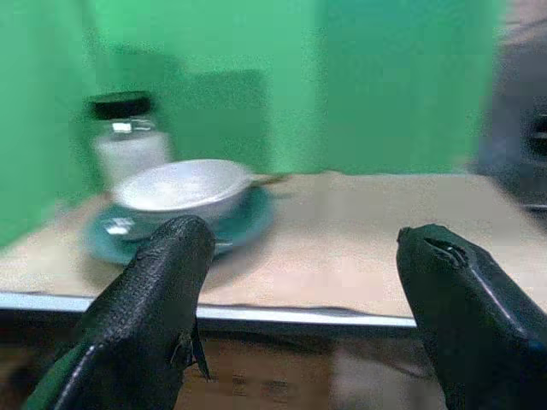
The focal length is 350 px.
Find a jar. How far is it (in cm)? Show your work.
Location: (130, 144)
Endpoints: (94, 146), (154, 125)
Size in pixels = sqrt((154 - 94)^2 + (146 - 125)^2) = 64 px
Actual size: about 9.3 cm
Depth = focal length * actual size / size in pixels = 350 * 9.3 / 64 = 50.9 cm
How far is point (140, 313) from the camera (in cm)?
6.1
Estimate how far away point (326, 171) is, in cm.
57.8
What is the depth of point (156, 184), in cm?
46.7
